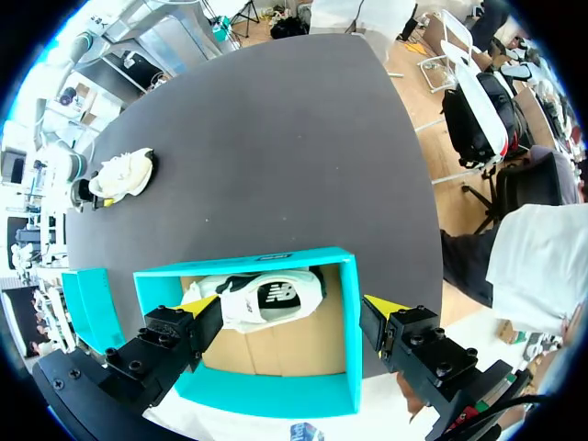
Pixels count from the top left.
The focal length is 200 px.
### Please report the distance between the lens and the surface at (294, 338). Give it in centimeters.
Roughly 35.3cm from the viewpoint.

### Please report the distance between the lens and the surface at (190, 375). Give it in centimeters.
Roughly 32.5cm from the viewpoint.

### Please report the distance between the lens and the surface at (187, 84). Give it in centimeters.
Roughly 43.3cm from the viewpoint.

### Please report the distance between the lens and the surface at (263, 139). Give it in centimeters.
Roughly 38.8cm from the viewpoint.

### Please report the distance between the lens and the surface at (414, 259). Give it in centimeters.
Roughly 33.8cm from the viewpoint.

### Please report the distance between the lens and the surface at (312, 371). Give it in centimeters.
Roughly 34.2cm from the viewpoint.

